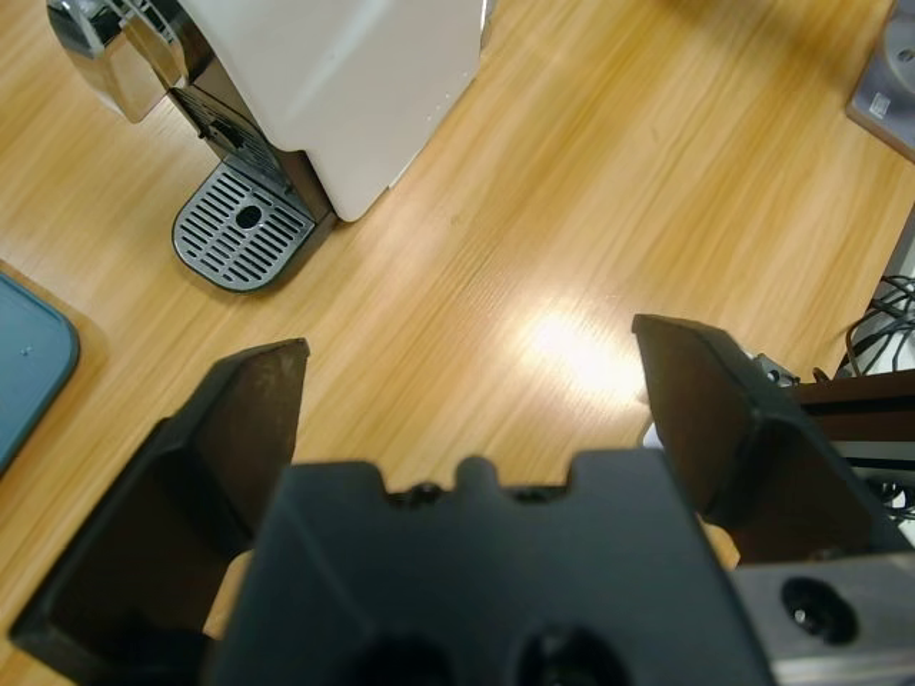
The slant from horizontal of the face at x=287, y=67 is 89°.
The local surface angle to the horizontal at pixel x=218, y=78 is 83°.
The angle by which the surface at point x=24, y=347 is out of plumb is 89°.
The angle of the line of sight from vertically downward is 12°.
